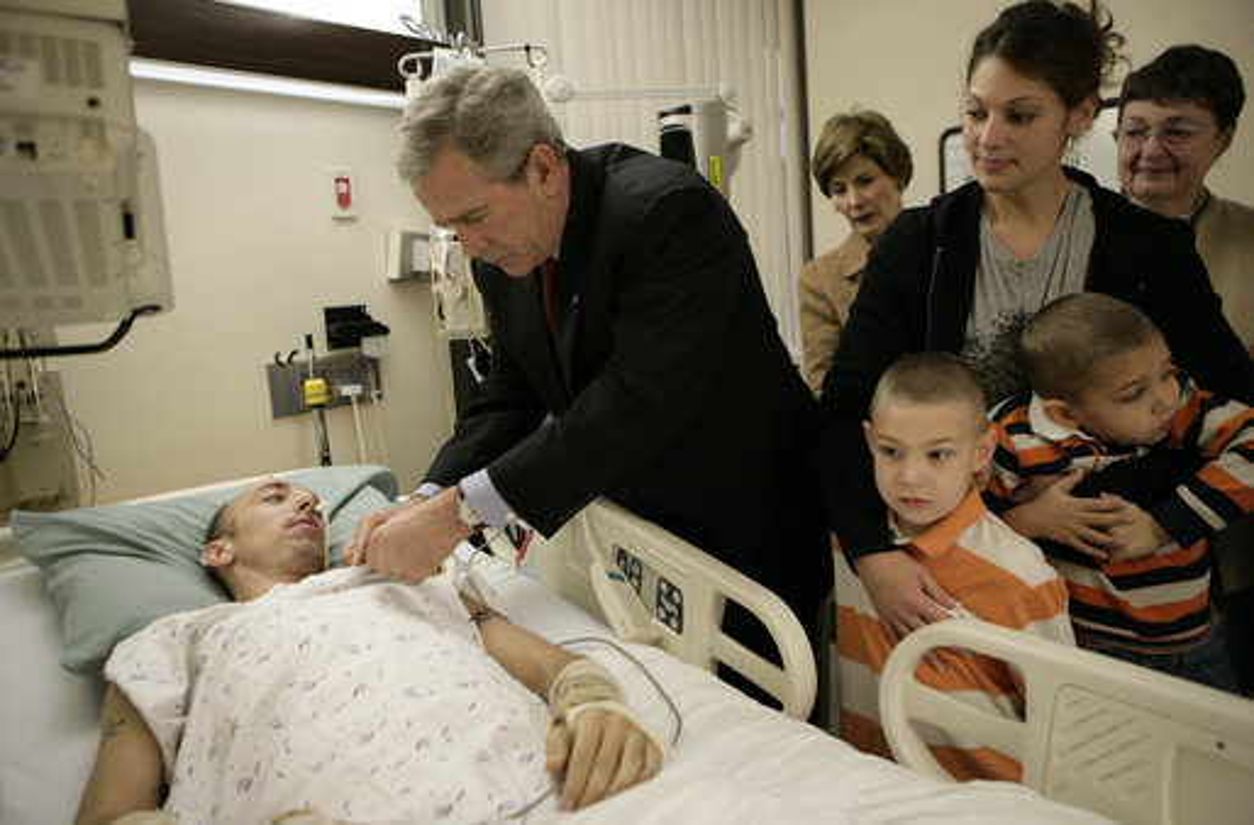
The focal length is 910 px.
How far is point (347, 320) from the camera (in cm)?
185.4
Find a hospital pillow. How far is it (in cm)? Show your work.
Pixel: (157, 555)
Edges: (50, 589), (391, 482)
Apparent span = sqrt((391 - 50)^2 + (589 - 482)^2) = 357 px
True span: about 49.0 cm
Distance from the camera = focal length * true span / apparent span = 910 * 49.0 / 357 = 124.9 cm
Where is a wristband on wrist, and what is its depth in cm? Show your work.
Pixel: (620, 711)
Edges: (572, 706), (669, 748)
Apparent span = sqrt((669 - 572)^2 + (748 - 706)^2) = 106 px
True span: about 10.4 cm
Distance from the camera = focal length * true span / apparent span = 910 * 10.4 / 106 = 89.3 cm
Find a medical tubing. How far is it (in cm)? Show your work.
Pixel: (640, 667)
Edges: (574, 638), (681, 718)
Apparent span = sqrt((681 - 574)^2 + (718 - 638)^2) = 134 px
True span: about 16.7 cm
Distance from the camera = focal length * true span / apparent span = 910 * 16.7 / 134 = 113.4 cm
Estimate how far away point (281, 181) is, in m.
1.76
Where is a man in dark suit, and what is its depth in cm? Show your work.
Pixel: (606, 350)
Edges: (445, 76), (811, 628)
Apparent span = sqrt((811 - 445)^2 + (628 - 76)^2) = 662 px
True span: about 77.4 cm
Distance from the camera = focal length * true span / apparent span = 910 * 77.4 / 662 = 106.4 cm
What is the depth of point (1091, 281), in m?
1.02
